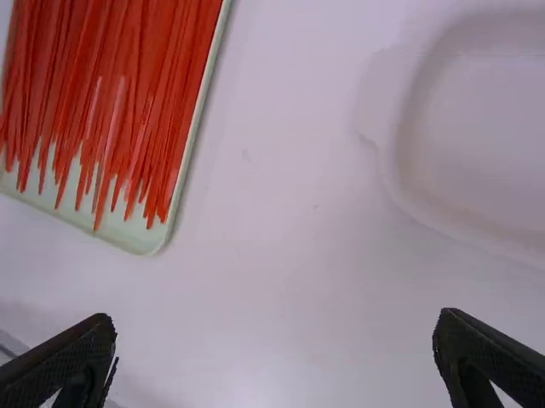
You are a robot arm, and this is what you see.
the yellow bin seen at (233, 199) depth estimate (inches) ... Not in this picture
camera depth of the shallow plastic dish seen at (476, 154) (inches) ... 9.0
